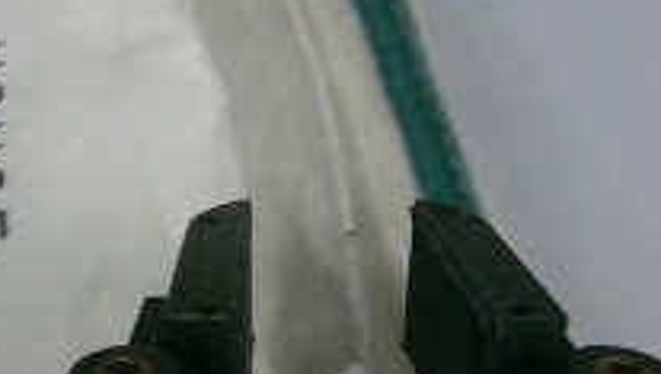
In this picture, how far from the camera is pixel x=557, y=343? Tell me briefly.
In camera coordinates, pixel x=557, y=343 has a depth of 7.7 cm.
Pixel x=643, y=71 — depth? Use a full sentence.
In this image, the depth of pixel x=643, y=71 is roughly 32.8 cm.
So how far away from us is pixel x=525, y=164 in this picture? Use a full sentence.
From the viewpoint of this photo, pixel x=525, y=164 is 29.6 cm away.
distance from pixel x=525, y=164 to pixel x=643, y=71? Tell me briefly.
The distance separating pixel x=525, y=164 and pixel x=643, y=71 is roughly 8.1 cm.
What distance is pixel x=439, y=238 from the camera at? Tell me briefly.
The image puts pixel x=439, y=238 at a depth of 10.0 cm.
Is pixel x=228, y=241 in front of pixel x=212, y=330, as seen from the camera? Answer yes or no.
no
Would pixel x=225, y=263 be more than 4 cm from the camera in this shot? Answer yes or no.
yes
